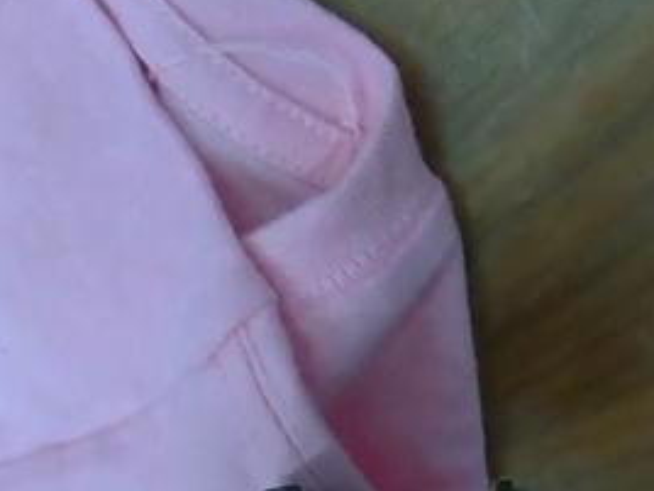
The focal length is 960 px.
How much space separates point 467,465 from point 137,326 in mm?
62

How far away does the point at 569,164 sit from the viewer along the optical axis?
0.517 feet

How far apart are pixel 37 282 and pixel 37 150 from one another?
23 millimetres

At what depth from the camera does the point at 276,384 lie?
156 millimetres

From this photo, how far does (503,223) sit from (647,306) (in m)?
0.028

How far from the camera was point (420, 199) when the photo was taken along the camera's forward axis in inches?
6.10

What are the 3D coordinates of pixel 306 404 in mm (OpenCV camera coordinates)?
(-3, 26, 155)

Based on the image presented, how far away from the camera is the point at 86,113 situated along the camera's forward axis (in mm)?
171

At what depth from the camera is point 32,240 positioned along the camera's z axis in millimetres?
176

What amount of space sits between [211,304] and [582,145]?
0.066 metres

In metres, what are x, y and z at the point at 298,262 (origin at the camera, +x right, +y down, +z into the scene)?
(-0.004, 0.003, 0.155)

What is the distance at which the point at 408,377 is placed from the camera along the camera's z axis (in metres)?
0.161

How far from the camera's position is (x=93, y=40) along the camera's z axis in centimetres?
17.0

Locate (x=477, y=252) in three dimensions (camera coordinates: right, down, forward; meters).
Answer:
(0.026, 0.001, 0.164)

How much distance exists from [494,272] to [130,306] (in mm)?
63

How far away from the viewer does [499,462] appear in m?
0.169

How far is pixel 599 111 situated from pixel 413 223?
3.5 cm

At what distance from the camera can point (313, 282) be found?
155 mm
